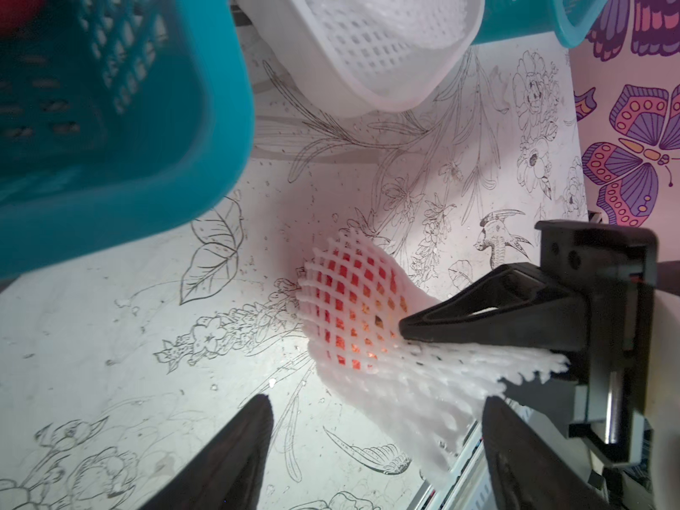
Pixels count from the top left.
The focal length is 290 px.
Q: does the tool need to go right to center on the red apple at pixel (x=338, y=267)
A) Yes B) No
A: B)
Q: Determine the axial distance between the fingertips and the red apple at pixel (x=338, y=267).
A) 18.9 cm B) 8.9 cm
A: B)
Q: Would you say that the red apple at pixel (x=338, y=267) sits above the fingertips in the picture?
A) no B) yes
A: B)
